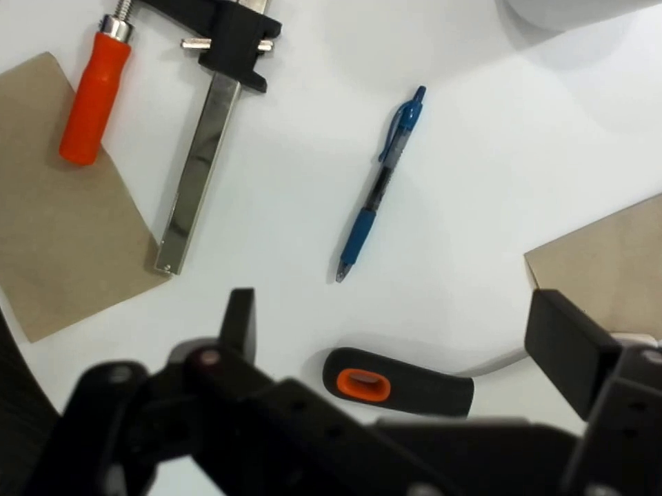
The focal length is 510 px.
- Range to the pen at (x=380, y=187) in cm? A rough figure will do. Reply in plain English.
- That's 33 centimetres.
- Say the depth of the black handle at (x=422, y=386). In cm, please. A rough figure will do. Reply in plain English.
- It's about 35 centimetres away.
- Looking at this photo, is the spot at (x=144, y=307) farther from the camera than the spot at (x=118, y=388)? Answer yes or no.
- Yes
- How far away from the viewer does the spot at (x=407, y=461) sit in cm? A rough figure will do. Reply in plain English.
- It's about 8 centimetres away.
